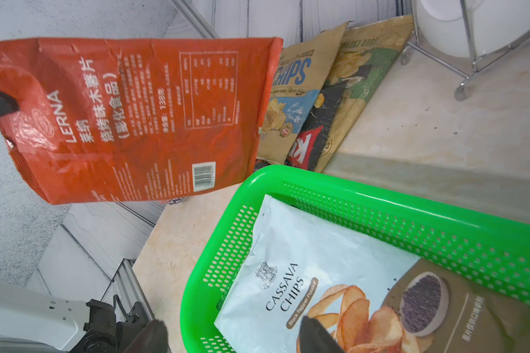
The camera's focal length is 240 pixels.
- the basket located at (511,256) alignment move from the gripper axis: 7.4 in right and 0.9 in down
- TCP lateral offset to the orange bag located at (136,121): 3.4 in left
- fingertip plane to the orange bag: 5.8 in
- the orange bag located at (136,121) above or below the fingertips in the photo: above
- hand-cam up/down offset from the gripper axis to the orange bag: 1.7 in up
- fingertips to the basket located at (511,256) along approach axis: 2.5 in
